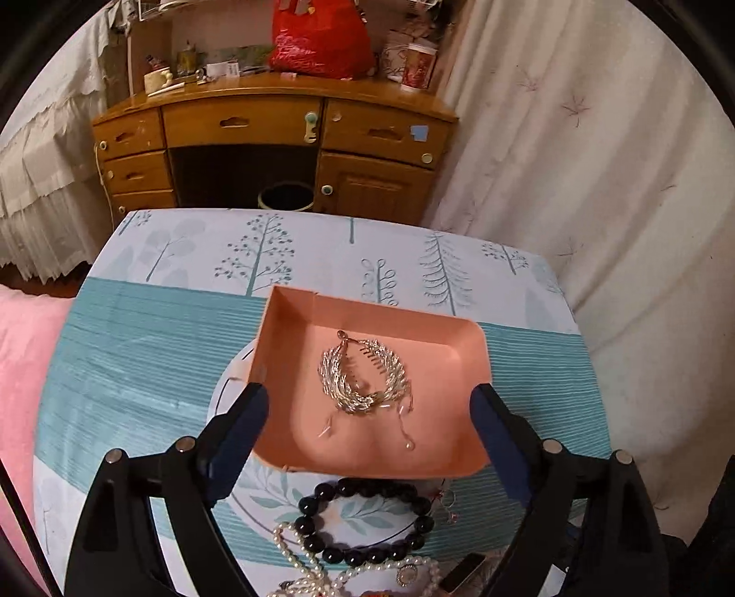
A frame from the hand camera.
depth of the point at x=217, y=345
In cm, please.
It's 22.1 centimetres away.
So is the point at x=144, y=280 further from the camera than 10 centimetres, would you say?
yes
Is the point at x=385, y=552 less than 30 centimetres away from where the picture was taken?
yes
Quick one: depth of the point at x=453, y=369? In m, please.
0.249 metres or so.
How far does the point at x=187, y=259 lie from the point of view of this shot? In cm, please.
It's 26.4 centimetres away.
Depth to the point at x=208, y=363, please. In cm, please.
21.0 centimetres or so.
